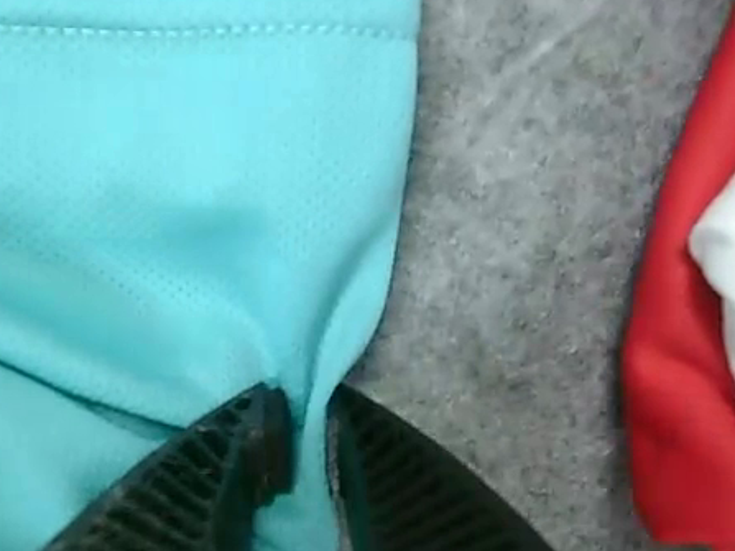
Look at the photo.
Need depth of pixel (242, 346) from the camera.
Around 0.118 meters.
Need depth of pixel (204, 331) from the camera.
Around 0.116 meters.
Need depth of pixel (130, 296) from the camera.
Around 0.114 meters.
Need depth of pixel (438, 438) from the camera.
Around 0.135 meters.
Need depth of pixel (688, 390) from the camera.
Around 0.119 meters.
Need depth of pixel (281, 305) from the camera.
Around 0.116 meters.
